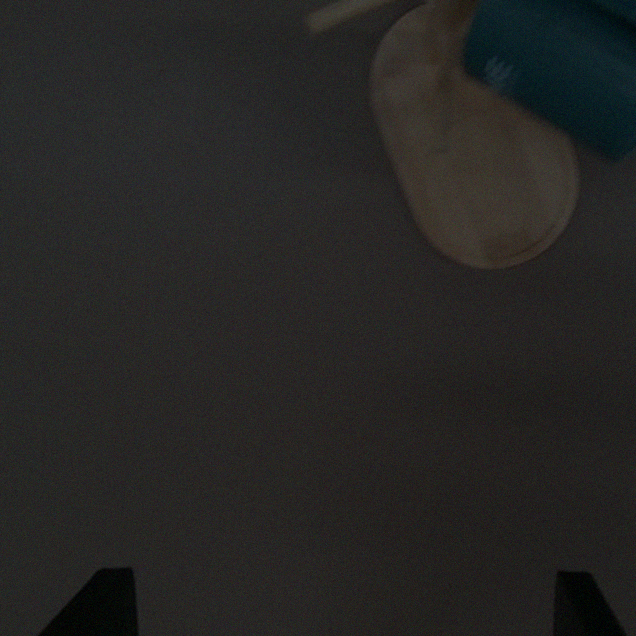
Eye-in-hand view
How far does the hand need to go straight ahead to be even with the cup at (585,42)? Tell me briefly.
Roughly 178 mm ahead of the tips.
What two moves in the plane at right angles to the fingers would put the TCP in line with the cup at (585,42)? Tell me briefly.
That's 100 mm right and 187 mm up.
